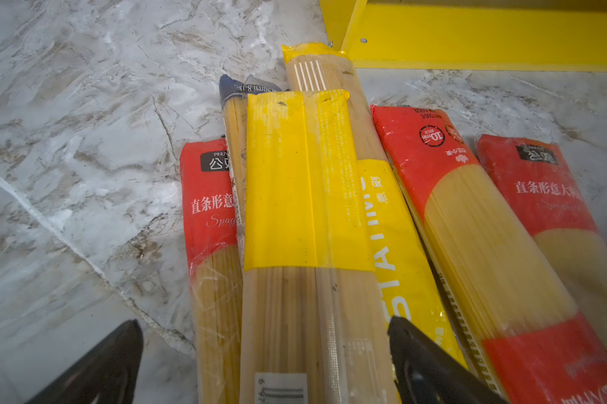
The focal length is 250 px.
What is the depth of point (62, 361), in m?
0.18
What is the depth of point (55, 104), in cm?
27.5
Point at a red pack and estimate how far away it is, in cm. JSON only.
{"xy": [209, 202], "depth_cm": 20.2}
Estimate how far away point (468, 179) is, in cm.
19.9
